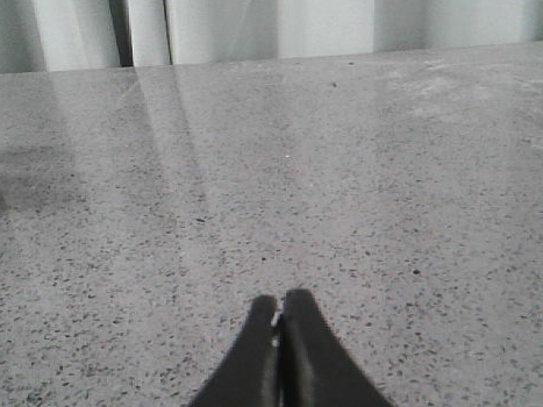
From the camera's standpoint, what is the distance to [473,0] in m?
0.610

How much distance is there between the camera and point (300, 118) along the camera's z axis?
47.0 cm

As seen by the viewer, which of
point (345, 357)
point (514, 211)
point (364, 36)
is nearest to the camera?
point (345, 357)

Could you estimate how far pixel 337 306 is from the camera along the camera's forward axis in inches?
9.99

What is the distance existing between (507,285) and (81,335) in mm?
188

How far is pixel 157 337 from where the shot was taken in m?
0.246

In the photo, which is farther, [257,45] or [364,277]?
[257,45]

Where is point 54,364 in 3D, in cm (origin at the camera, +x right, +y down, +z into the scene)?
(-8.7, 6.5, 23.6)

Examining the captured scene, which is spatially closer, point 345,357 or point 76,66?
point 345,357

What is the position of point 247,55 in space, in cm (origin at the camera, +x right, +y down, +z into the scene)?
(-2.8, -17.2, 65.8)

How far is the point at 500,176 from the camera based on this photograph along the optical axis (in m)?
0.350

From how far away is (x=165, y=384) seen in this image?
0.728 ft

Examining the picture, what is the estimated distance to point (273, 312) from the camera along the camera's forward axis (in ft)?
0.340

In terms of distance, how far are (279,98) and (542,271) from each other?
1.015ft

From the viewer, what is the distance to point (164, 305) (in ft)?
0.868

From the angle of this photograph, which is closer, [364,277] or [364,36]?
[364,277]

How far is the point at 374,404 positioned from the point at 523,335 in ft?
0.584

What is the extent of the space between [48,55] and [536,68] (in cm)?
53.1

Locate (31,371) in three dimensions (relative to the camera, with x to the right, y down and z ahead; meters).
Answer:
(-0.095, 0.067, 0.234)

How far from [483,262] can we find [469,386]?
0.081m

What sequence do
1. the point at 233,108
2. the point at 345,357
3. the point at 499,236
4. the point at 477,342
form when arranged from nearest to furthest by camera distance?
the point at 345,357 → the point at 477,342 → the point at 499,236 → the point at 233,108

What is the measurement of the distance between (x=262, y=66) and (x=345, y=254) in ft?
1.228

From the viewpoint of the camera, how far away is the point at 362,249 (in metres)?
0.292
